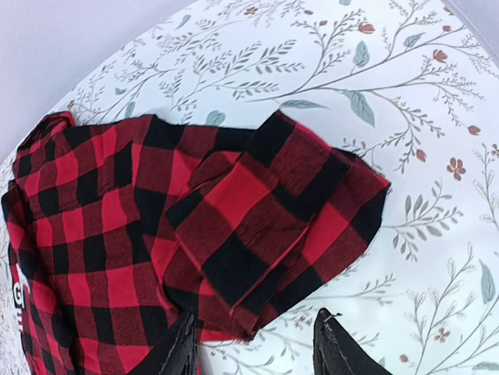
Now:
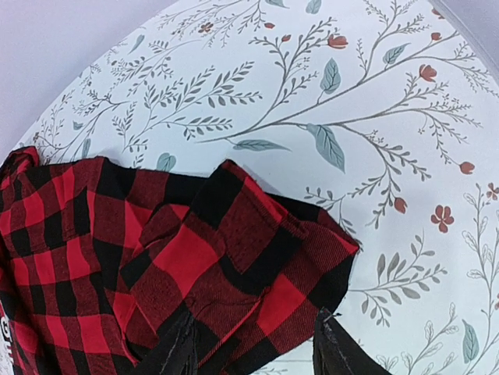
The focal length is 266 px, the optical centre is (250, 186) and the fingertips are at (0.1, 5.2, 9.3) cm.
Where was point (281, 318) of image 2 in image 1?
[326, 244]
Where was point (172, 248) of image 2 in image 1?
[225, 185]
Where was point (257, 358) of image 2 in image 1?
[301, 288]
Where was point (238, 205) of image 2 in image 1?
[290, 144]
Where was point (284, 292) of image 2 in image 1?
[330, 218]
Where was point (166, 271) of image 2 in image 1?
[216, 207]
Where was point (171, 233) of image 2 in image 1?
[222, 175]
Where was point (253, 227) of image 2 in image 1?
[306, 157]
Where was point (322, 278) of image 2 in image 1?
[361, 208]
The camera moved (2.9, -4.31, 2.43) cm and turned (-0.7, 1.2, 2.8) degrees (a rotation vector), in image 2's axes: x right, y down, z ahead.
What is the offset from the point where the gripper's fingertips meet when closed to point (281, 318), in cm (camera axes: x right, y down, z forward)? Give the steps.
Match in image 1: (326, 244)
Lens distortion: too large to triangulate
Depth ≈ 14.0 cm
Right of the camera ≈ 1.7 cm
Down from the camera ≈ 7.6 cm
Offset = (right, down, depth) - fingertips = (1.7, 7.6, 14.0) - (0.1, 5.2, 9.3) = (1.6, 2.4, 4.7) cm
Would the fingertips close on that exact spot? no
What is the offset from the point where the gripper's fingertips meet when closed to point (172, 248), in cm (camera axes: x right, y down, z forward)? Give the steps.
Match in image 1: (225, 185)
Lens distortion: small
Without the rotation = (225, 185) rotated by (0.7, -1.2, -2.8) degrees = (219, 183)
Disparity in y = 183 - 248 = -65 px
Pixels from centre = 183 - 186 = -3 px
Depth = (focal length * move down - pixels from centre * move ahead) / disparity = (266 * (-4.31) - (-3) * 2.43) / (-65) = (-1146.46 - (-7.29)) / (-65) = -1139.17 / (-65) = 17.5 cm
Right of the camera ≈ -5.4 cm
Down from the camera ≈ 4.3 cm
Offset = (right, down, depth) - fingertips = (-5.4, 4.3, 17.5) - (0.1, 5.2, 9.3) = (-5.5, -0.9, 8.2) cm
Would the fingertips close on that exact spot? no
